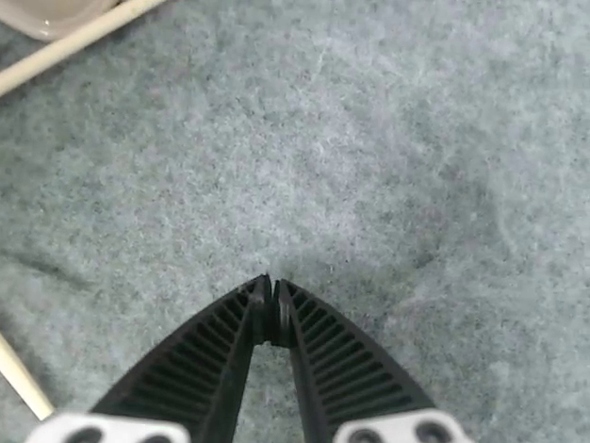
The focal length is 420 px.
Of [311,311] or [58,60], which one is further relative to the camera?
[58,60]

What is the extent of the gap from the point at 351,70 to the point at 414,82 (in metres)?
0.027

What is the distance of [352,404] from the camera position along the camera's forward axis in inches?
3.24

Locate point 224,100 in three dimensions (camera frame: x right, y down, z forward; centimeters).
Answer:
(-2.6, -4.5, 15.9)

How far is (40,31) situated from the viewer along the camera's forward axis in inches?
5.95

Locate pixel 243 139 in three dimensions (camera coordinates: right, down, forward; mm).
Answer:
(-19, -30, 157)

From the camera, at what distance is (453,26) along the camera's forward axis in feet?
0.598

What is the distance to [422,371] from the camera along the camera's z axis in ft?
0.484

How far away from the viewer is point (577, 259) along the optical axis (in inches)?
6.54

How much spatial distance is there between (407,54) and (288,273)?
0.340 feet

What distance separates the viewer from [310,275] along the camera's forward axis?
0.492ft

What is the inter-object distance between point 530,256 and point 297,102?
0.108 m

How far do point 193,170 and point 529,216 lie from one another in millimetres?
131

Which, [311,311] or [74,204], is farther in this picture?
[74,204]

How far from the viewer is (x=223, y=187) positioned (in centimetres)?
15.2

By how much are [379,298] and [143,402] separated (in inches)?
3.61

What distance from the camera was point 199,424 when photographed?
7.9 cm

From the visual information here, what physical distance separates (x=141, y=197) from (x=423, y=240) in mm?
103

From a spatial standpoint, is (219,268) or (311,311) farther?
(219,268)

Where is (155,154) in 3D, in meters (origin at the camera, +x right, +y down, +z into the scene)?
(-0.049, -0.024, 0.151)

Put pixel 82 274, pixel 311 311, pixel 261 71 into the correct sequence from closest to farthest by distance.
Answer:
pixel 311 311
pixel 82 274
pixel 261 71

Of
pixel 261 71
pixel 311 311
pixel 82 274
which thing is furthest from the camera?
pixel 261 71

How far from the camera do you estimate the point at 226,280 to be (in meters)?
0.145
